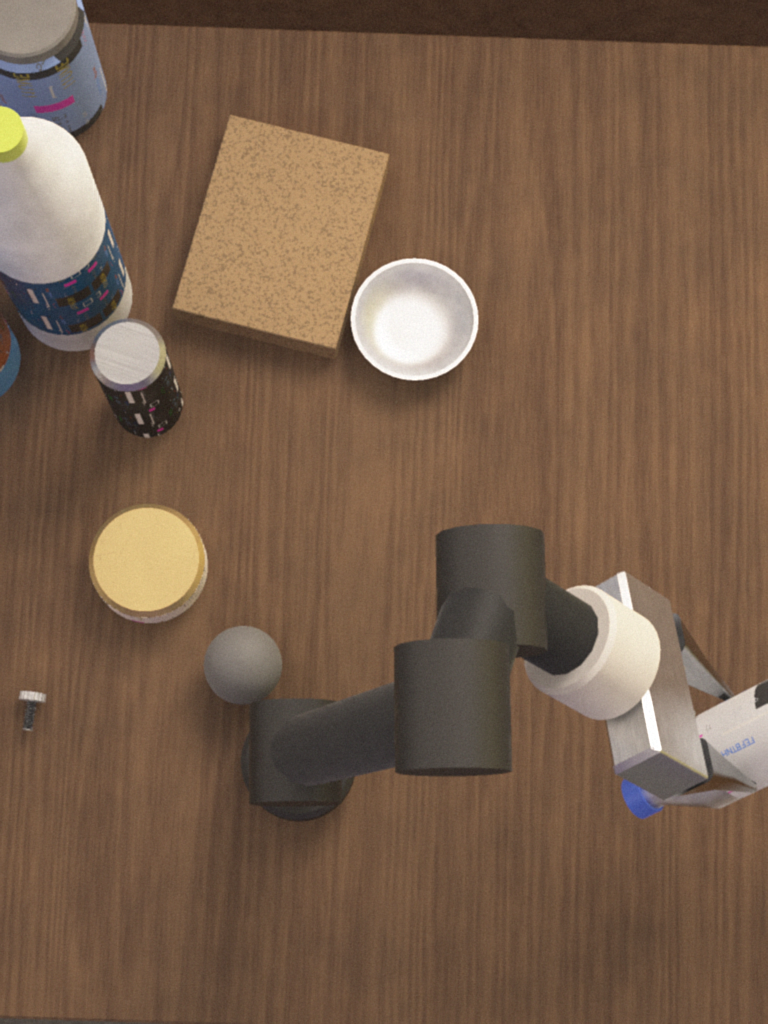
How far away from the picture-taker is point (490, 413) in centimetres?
141.9

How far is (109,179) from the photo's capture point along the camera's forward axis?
4.779 feet

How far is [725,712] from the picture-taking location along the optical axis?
1213 mm

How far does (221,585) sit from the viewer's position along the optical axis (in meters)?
1.388

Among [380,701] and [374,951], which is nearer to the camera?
[380,701]

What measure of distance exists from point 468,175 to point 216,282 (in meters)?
0.220

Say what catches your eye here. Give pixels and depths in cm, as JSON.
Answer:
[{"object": "ball", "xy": [243, 665], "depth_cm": 131.9}, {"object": "box", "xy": [281, 237], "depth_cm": 141.9}]

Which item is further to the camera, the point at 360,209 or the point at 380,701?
the point at 360,209

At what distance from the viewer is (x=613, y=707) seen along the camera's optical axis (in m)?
1.113

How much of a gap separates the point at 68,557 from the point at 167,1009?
1.108 ft

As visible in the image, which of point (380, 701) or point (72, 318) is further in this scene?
point (72, 318)

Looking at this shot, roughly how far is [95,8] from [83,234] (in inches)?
35.02

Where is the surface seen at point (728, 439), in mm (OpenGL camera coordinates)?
(263, 55, -1417)

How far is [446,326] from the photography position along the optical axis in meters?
1.430

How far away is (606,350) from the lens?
1.431 meters

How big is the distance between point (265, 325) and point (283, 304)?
0.84 inches

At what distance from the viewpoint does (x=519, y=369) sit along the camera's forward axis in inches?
56.19

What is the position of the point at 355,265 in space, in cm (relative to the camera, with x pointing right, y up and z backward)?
(-2.2, 18.8, -141.5)
